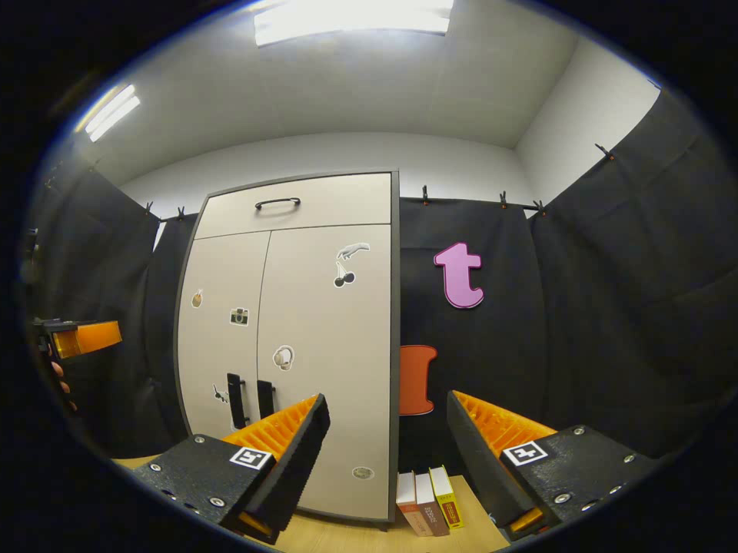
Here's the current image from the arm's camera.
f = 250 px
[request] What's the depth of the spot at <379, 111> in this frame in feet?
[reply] About 5.2 feet
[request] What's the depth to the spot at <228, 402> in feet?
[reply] About 1.3 feet
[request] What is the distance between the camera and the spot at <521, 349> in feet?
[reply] About 2.5 feet
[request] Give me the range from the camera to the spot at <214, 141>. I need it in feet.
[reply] About 5.4 feet
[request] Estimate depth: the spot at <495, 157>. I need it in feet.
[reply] About 5.8 feet
